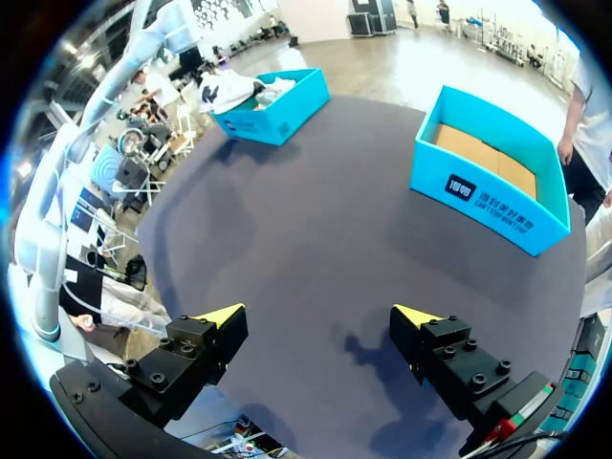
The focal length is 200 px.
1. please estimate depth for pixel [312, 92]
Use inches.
22.0 inches
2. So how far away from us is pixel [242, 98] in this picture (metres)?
0.378 metres
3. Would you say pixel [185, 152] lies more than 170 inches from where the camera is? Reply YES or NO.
NO
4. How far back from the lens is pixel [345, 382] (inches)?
11.6 inches
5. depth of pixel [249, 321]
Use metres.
0.391 metres
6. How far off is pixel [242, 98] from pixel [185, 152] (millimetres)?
2179 millimetres
